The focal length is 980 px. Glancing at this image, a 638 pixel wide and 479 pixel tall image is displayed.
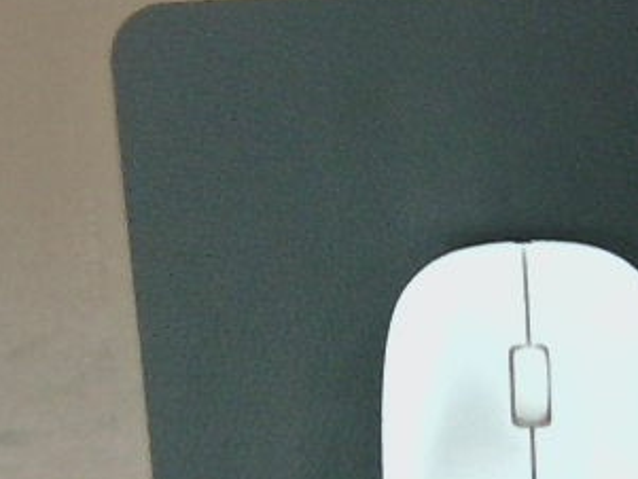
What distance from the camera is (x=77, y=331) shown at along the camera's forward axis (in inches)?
8.59

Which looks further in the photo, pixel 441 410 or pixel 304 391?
pixel 304 391

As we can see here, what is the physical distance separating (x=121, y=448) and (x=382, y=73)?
98 millimetres

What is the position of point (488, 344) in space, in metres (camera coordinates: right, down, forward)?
(0.032, 0.020, 0.183)

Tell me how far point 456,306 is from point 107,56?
0.09 meters

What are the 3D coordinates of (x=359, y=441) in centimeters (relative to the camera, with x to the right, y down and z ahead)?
(0.9, 4.3, 20.9)

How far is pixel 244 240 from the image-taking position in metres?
0.21

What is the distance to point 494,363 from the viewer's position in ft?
0.60

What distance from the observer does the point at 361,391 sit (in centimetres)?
20.9

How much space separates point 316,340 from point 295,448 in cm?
2.4

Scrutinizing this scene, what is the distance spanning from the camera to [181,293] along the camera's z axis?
0.701 feet

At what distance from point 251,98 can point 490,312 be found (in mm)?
68

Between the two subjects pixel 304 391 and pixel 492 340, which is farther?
pixel 304 391

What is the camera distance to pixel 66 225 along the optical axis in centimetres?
21.7

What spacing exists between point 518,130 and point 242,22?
0.199ft

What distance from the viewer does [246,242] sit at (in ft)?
0.69

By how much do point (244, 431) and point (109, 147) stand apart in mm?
66

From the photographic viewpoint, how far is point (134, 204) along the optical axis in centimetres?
21.4

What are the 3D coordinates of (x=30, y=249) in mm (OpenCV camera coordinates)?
(-60, 2, 219)

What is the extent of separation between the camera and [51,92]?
216mm
